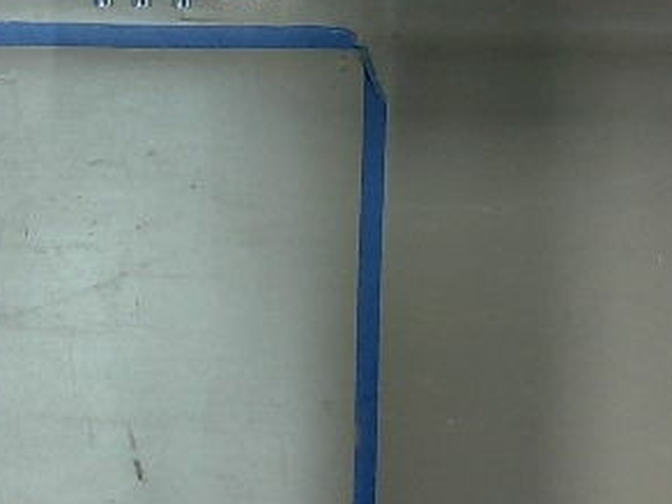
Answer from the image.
1. point 332,449 further than 400 millimetres from cam
True or false?
True.
2. From where this photo was taken, how far away is point 65,279? Reply in plain English.
About 464 millimetres.
3. Work out how far point 631,475 is from the camera's viewpoint. Reply in plain English.
I'd say 496 millimetres.
4. camera to point 178,302 distance pls
Reply in plain English.
Estimated at 469 millimetres.
5. From point 65,279, how far is point 148,486? Reply in plain English.
roughly 102 millimetres
6. distance camera point 203,482
Reply in plain English.
Depth: 487 millimetres.
7. Point 631,475 to point 597,192, how far? Reply in plain English.
It comes to 130 millimetres.
